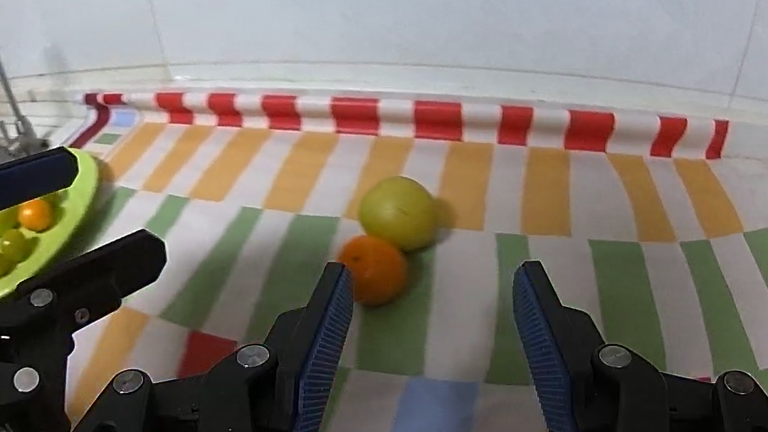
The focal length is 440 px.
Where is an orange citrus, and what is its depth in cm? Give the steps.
Position in the image: (375, 270)
Endpoints: (361, 235), (390, 301)
Apparent span = √((390 − 361)² + (301 − 235)²) = 72 px
True span ≈ 4.2 cm
Distance from the camera = focal length × true span / apparent span = 440 × 4.2 / 72 = 25.7 cm
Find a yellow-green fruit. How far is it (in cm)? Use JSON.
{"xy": [398, 211], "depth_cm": 26.5}
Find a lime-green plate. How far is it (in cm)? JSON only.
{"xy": [77, 205], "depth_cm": 28.9}
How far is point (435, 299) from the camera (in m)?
0.26
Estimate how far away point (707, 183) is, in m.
0.33
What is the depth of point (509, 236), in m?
0.30
